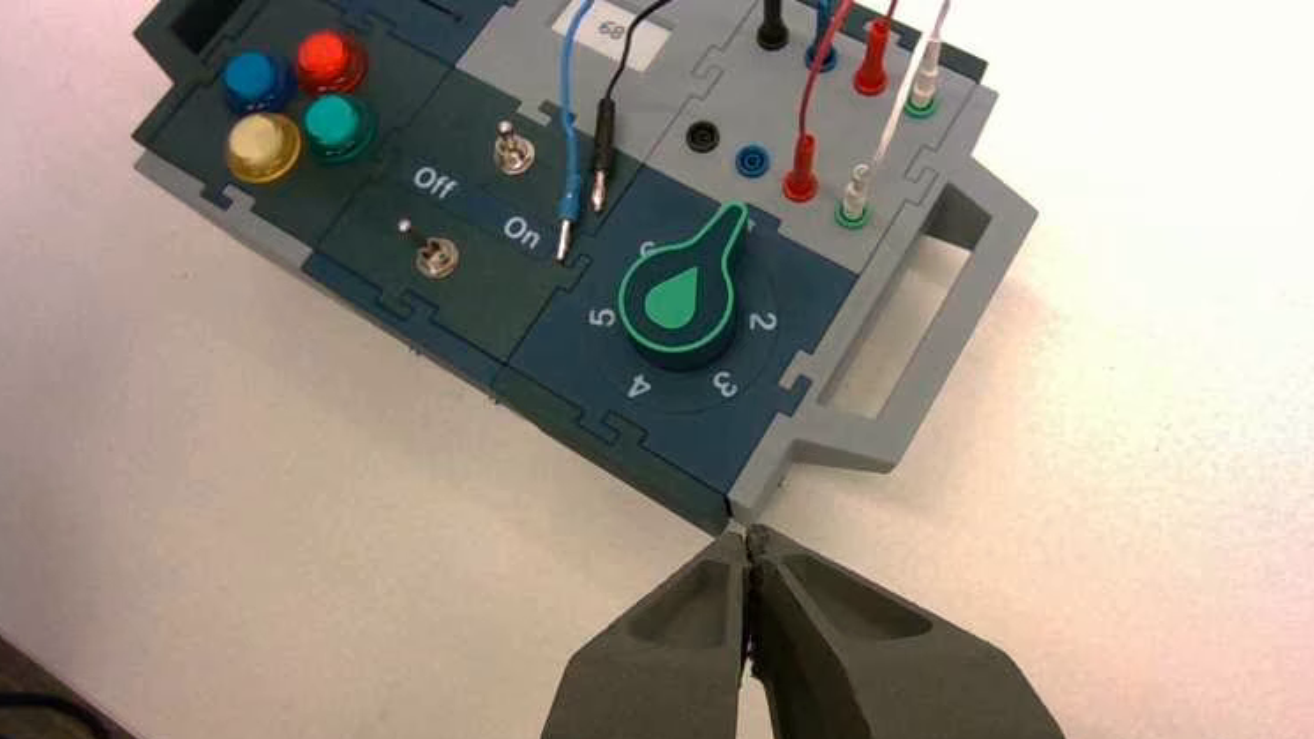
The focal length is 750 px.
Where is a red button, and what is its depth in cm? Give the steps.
Pixel: (330, 53)
Opposite edges: (297, 61), (365, 61)
Size in the image = 365 - 297 = 68 px
True size ~ 2.8 cm
Depth = focal length * true size / size in the image = 750 * 2.8 / 68 = 30.9 cm
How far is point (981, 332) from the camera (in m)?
0.369
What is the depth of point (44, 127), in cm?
44.4
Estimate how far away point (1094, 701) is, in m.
0.327
